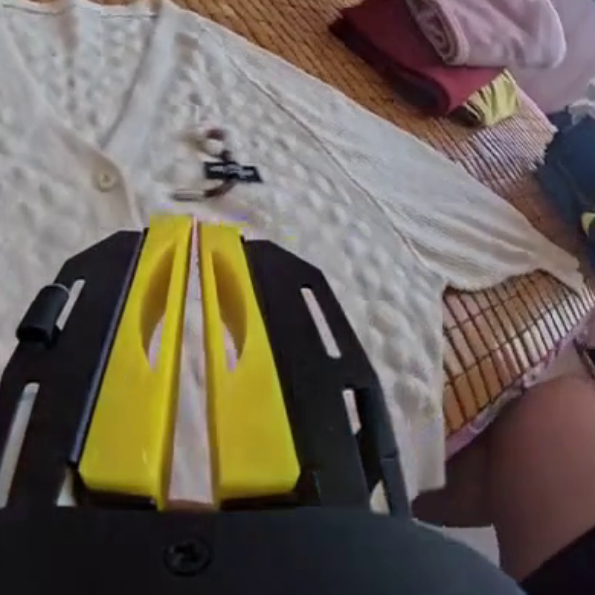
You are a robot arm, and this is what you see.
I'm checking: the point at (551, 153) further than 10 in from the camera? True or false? True.
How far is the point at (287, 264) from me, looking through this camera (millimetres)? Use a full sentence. The distance from the camera to the point at (287, 264) is 105 mm.
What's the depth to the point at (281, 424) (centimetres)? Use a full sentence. The point at (281, 424) has a depth from the camera of 7.5 cm.
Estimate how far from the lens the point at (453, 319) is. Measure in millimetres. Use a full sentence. The distance between the lens and the point at (453, 319) is 455 mm.
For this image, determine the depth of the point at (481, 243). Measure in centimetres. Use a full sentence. The camera is separated from the point at (481, 243) by 55.0 cm.
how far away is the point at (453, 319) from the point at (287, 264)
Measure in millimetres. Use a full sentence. The Euclidean distance from the point at (287, 264) to the point at (453, 319) measures 390 mm.
